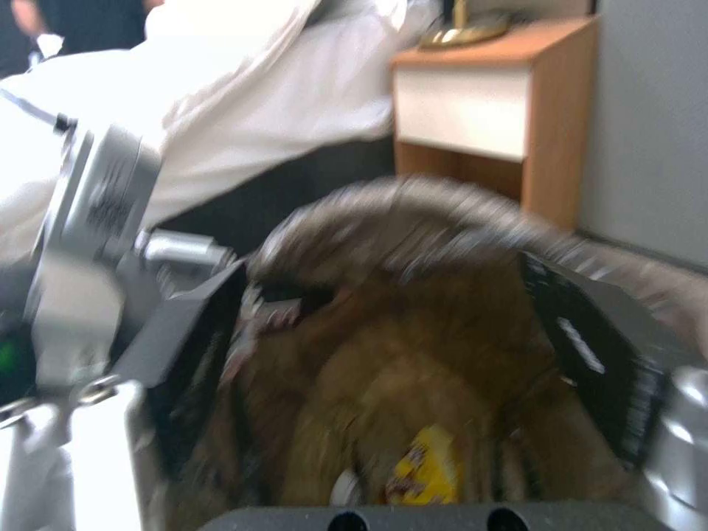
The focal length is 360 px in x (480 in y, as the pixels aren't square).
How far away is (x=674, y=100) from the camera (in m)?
0.75

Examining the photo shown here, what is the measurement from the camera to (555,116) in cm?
74.9

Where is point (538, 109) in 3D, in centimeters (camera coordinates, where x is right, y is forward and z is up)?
(35.7, 69.3, 22.8)

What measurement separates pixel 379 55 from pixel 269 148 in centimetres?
36.0

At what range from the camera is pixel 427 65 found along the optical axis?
2.703ft

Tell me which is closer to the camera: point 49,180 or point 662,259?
point 49,180

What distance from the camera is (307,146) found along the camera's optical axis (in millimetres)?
852

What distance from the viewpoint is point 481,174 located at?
3.774 feet

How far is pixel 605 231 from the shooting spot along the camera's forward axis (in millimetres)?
950

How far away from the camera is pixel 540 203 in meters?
0.79

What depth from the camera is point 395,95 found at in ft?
3.08

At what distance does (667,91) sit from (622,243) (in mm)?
294

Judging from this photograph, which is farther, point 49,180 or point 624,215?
point 624,215

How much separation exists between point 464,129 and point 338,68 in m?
0.32

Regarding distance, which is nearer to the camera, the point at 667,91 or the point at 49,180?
the point at 49,180

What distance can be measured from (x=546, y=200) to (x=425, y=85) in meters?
0.34

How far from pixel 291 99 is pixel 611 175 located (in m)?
0.80

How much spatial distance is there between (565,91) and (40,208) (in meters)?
0.94

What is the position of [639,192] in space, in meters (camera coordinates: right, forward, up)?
(0.689, 0.862, 0.135)

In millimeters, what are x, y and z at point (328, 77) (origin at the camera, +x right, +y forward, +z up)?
(-65, 857, 338)

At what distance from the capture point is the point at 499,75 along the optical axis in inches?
27.85
